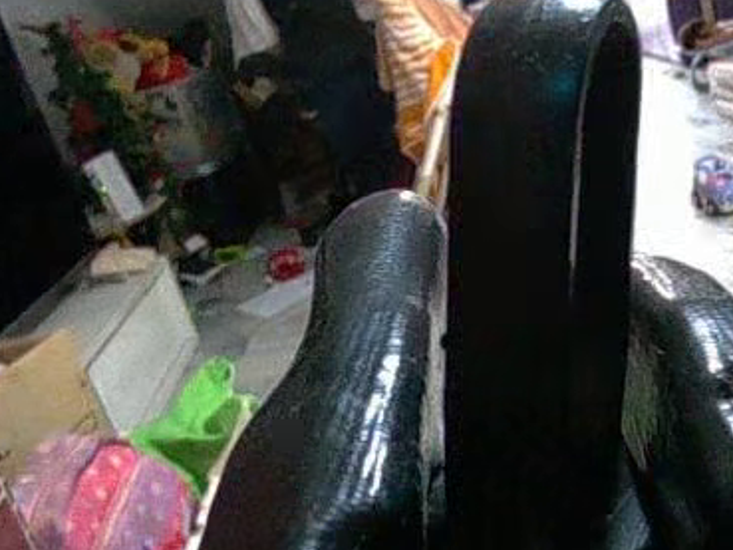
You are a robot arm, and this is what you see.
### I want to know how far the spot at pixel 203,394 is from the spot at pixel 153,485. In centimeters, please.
20.3

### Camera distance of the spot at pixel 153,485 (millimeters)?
884

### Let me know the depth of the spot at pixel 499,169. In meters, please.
0.073

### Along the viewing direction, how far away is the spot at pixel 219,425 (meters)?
0.994

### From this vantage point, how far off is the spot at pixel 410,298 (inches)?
2.9

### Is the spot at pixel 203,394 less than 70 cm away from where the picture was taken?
no

